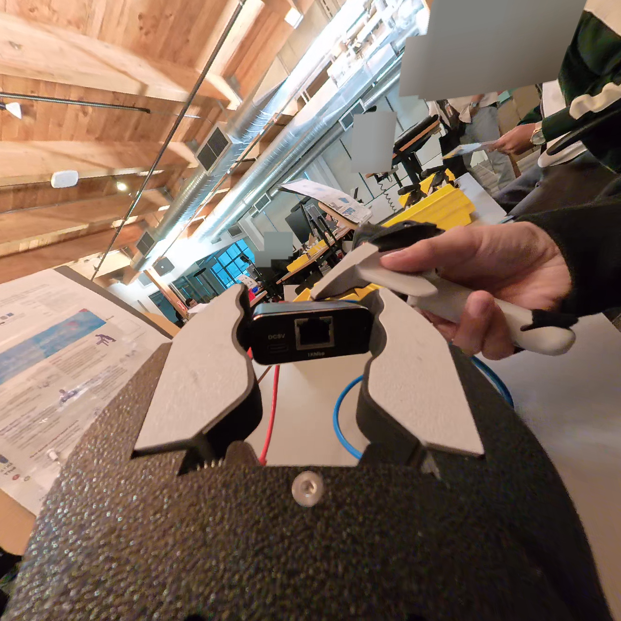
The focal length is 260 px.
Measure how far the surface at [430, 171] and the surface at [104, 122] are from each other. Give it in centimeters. 391.6 cm
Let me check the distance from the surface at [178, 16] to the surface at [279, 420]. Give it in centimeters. 397.0 cm
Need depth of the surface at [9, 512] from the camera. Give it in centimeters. 31.2 cm
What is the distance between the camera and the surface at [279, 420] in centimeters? 42.8 cm
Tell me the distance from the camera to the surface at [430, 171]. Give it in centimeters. 125.1 cm
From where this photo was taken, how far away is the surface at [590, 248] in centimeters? 16.8 cm
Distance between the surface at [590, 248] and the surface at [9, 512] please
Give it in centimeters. 62.6 cm
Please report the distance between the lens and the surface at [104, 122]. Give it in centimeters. 312.2 cm
